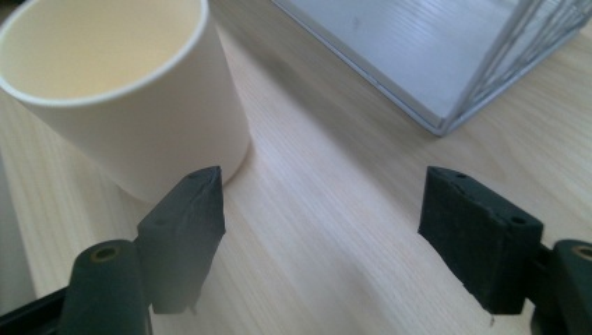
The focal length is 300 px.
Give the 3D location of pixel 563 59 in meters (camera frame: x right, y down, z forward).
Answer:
(0.192, -0.078, 0.215)

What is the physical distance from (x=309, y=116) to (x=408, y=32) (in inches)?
3.77

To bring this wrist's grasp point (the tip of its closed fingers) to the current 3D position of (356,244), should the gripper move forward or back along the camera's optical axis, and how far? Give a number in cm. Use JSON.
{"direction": "forward", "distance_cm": 4.8}

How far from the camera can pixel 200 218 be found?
3.18 inches

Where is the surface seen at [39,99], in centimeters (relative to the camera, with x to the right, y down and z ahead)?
(-8.3, -2.2, 9.8)

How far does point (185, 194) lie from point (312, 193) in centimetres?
10.4

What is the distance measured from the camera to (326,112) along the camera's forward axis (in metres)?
0.204

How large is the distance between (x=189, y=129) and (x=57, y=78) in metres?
0.069

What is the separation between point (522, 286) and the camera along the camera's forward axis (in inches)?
2.77

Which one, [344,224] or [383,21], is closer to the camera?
[344,224]

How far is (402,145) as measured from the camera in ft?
0.616

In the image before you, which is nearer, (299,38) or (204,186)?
(204,186)

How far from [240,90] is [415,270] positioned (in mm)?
160

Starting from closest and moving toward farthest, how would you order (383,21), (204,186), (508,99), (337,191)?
(204,186) < (337,191) < (508,99) < (383,21)

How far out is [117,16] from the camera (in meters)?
0.148

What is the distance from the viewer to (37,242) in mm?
170

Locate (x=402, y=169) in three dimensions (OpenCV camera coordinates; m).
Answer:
(0.064, 0.001, 0.180)

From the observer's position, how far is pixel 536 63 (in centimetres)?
20.9

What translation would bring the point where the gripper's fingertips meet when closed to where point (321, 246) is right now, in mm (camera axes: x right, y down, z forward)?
(5, 33, 49)

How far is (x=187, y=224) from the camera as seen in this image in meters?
0.072

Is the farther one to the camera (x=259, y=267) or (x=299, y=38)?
(x=299, y=38)

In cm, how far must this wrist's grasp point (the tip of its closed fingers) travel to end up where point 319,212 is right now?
6.0

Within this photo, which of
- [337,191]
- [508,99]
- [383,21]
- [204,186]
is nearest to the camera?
[204,186]

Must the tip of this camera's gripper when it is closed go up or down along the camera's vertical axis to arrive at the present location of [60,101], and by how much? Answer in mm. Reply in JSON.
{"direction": "up", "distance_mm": 30}

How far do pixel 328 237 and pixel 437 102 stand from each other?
10.5 centimetres

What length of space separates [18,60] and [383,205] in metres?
0.179

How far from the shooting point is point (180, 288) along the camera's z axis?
0.070 m
